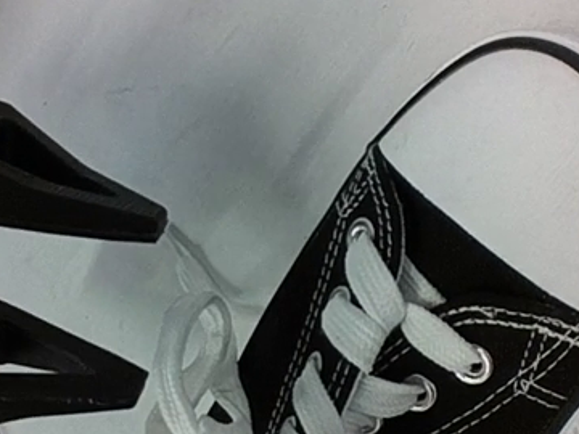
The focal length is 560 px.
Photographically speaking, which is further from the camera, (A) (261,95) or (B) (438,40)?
(A) (261,95)

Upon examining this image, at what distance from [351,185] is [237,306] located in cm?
7.8

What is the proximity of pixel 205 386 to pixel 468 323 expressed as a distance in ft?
0.208

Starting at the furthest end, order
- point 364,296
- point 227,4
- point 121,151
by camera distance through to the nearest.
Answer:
1. point 121,151
2. point 227,4
3. point 364,296

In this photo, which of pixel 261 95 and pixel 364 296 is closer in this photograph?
pixel 364 296

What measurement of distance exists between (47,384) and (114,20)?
8.33 inches

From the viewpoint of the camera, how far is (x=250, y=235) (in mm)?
201

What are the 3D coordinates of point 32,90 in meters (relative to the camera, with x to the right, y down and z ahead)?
(-0.165, -0.085, 0.328)

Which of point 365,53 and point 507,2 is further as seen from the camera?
point 365,53

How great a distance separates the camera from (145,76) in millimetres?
257

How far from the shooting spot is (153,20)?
0.262m

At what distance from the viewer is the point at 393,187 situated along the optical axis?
0.414 ft

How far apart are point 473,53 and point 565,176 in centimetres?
3.8

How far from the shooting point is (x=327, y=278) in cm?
13.9

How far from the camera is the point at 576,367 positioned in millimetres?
105

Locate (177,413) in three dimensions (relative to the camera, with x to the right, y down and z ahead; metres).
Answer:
(-0.026, 0.046, 0.124)

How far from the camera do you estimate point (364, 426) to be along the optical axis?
0.409ft

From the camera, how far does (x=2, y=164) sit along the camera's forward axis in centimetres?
12.8

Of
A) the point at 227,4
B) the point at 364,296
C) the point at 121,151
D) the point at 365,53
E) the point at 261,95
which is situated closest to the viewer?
the point at 364,296

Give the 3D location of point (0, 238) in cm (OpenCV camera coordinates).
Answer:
(-18.3, 1.1, 32.1)

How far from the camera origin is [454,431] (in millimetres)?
118

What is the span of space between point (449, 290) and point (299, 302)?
0.142ft
